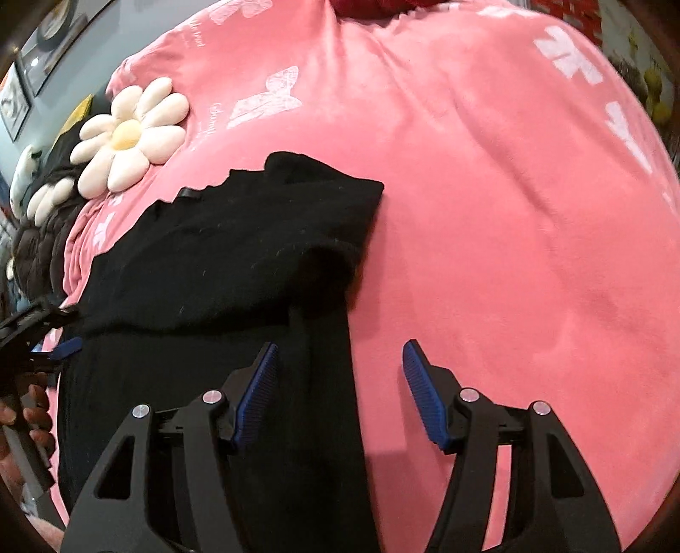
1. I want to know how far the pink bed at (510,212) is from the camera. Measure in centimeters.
18.7 centimeters
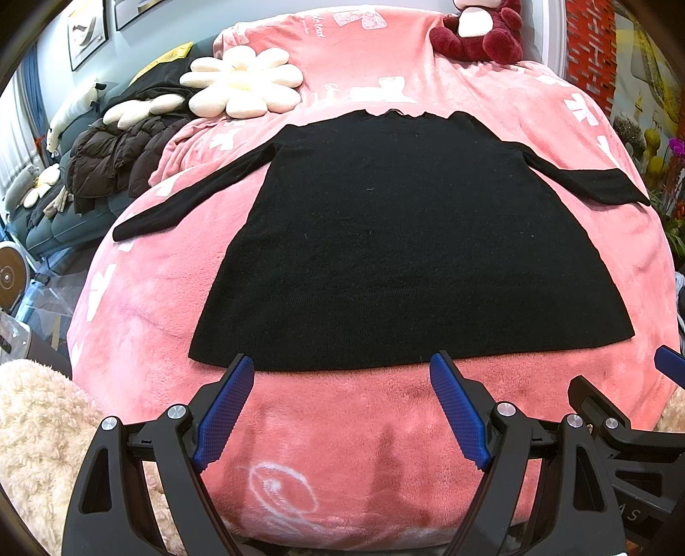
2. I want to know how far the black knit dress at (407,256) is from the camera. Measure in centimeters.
20.0 centimeters
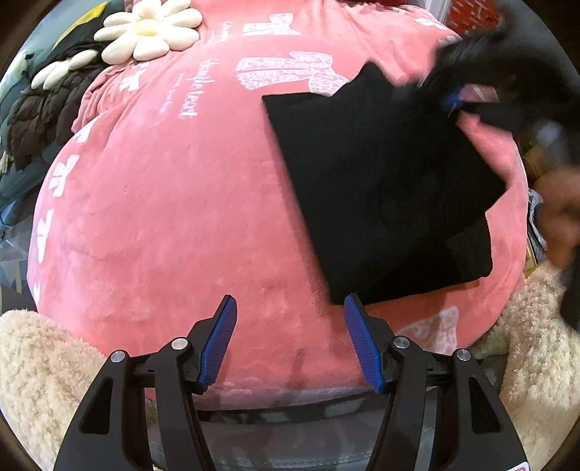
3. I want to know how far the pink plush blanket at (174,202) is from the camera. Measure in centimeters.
21.0 centimeters
